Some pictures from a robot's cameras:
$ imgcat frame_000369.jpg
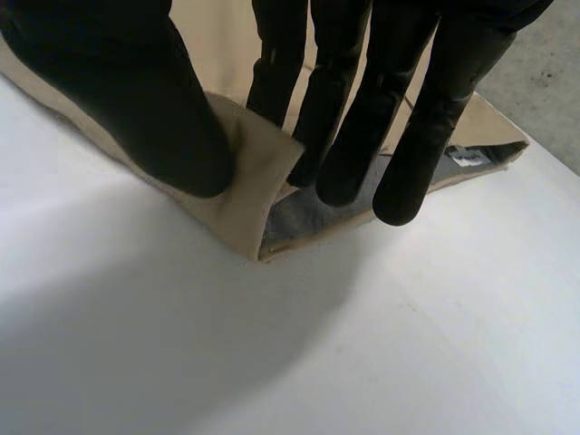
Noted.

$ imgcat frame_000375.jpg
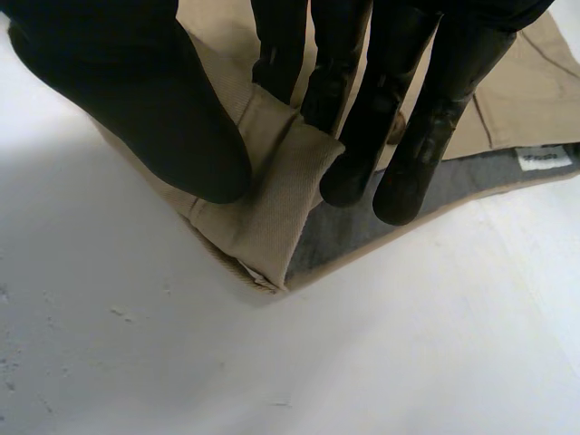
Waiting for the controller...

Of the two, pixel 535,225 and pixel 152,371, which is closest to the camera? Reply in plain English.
The nearer one is pixel 152,371.

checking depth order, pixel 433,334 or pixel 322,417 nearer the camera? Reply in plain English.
Should be pixel 322,417.

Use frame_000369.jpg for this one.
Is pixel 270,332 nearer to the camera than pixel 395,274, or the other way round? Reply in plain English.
Pixel 270,332 is closer.

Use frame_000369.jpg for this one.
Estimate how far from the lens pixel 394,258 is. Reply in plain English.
Maybe 0.178 metres.

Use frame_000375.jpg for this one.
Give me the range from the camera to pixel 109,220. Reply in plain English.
Maybe 0.143 metres.

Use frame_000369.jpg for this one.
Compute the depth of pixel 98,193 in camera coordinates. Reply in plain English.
It's about 0.129 metres away.

